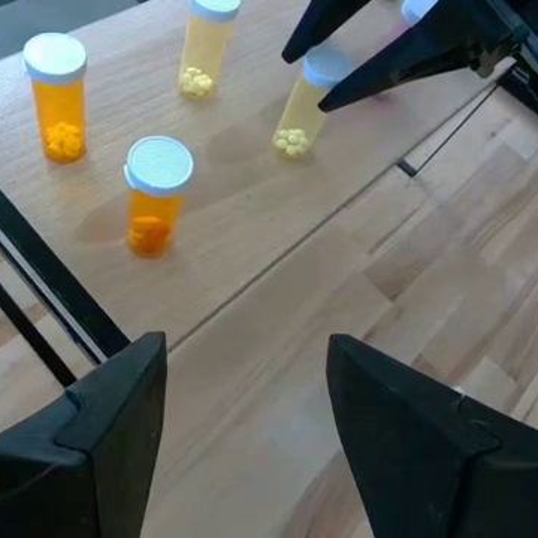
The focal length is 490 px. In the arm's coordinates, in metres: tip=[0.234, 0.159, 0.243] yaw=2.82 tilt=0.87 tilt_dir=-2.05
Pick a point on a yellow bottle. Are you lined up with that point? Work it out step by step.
Yellow bottle: pixel (299, 111)
Spot straight below the gripper: (158, 480)
Error right in the image ≈ 0.050 m
Error up in the image ≈ 0.165 m
Image right, in the arm's axes = (cos(yaw), sin(yaw)) = (cos(2.82), sin(2.82)) = (-0.949, 0.316)
Image up, in the arm's axes = (-sin(yaw), cos(yaw)) = (-0.316, -0.949)
Move = error right · image right + error up · image up = 0.050 · (-0.949, 0.316) + 0.165 · (-0.316, -0.949) = (-0.100, -0.141) m
Goal = tip + move = (0.234, 0.159) + (-0.100, -0.141) = (0.134, 0.018) m
Distance to move = √((-0.100)² + (-0.141)²) = 0.173 m
Lined up (within 0.02 m)? 0.173 ≥ 0.02, so no
